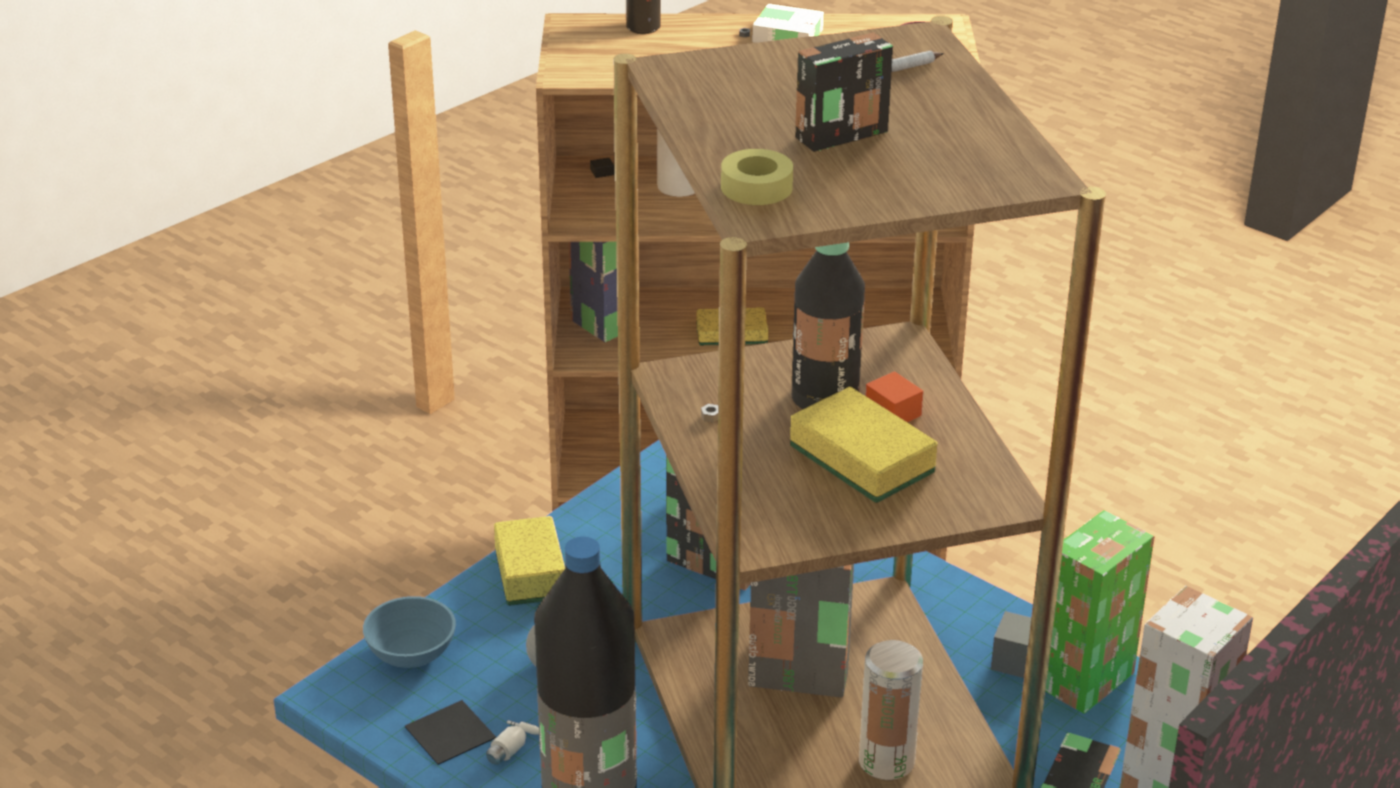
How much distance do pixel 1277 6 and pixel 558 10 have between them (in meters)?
1.863

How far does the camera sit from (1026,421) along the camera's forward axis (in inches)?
169.07

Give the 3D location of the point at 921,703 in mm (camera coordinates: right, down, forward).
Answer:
(217, 303, 2224)

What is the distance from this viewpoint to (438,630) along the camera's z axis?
7.584 ft

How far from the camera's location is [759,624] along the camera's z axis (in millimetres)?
2195

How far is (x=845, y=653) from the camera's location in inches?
86.49

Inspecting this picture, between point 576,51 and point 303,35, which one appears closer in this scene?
point 576,51

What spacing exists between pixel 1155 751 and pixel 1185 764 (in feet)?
2.101

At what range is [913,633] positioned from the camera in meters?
2.311

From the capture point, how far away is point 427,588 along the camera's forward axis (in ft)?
12.708

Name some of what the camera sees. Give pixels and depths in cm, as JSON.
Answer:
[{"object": "bowl", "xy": [409, 631], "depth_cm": 232.0}]

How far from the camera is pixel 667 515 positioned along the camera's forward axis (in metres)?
2.391

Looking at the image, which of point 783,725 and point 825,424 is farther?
point 783,725

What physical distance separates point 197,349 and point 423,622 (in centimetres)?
229.7

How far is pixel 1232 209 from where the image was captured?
16.294ft

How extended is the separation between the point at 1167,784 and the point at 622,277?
680 millimetres

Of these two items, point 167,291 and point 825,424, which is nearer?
point 825,424

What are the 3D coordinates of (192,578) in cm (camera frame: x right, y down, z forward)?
(-87.0, 31.6, 389.2)
